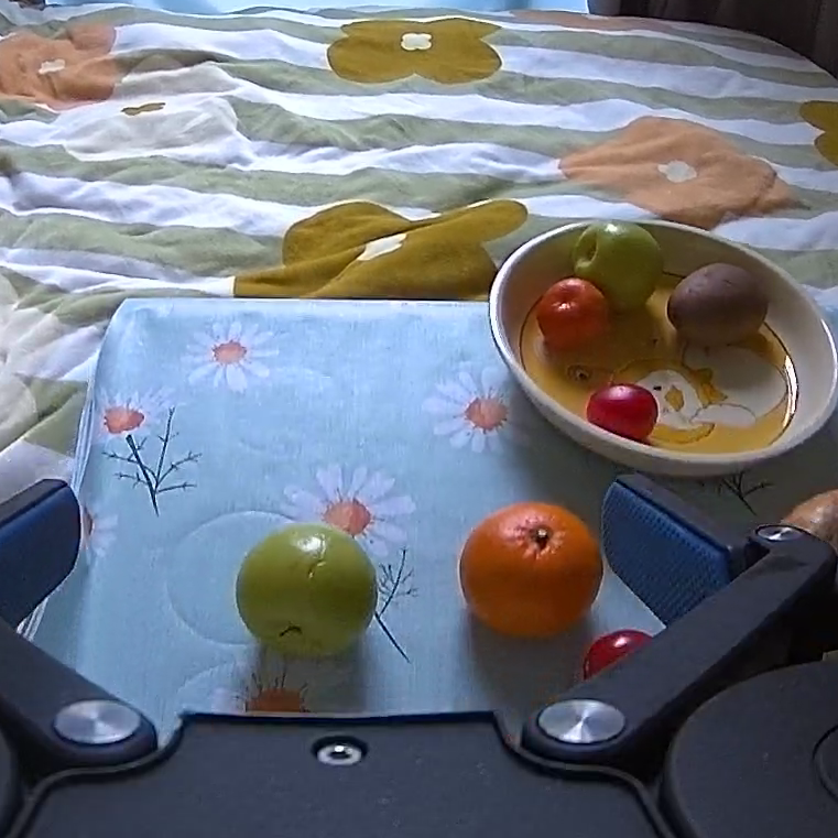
Query: In a depth visualization where nearer surfaces are drawn brighter, which would appear darker, the green apple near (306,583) or the kiwi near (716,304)?
1) the kiwi
2) the green apple
Result: 1
Query: Of the right or left border of the picture, which does the kiwi sit nearer to?
1) right
2) left
Result: 1
Query: Someone faces the lens and wants the orange near (532,563). Starting from the kiwi, which way should they reach, their left or right?
1) left
2) right
Result: 2
Query: Swinging the camera left or right: which one points it more at the red fruit near (624,409)?
1) left
2) right
Result: 2
Query: Scanning the photo from top to bottom, which of the green apple or the kiwi would you reach first?
1) the green apple
2) the kiwi
Result: 2
Query: Would a hand coming straight in from the left edge of the frame pass the red fruit near (624,409)'s horizontal position before reaching the green apple's?
1) no
2) yes
Result: 1
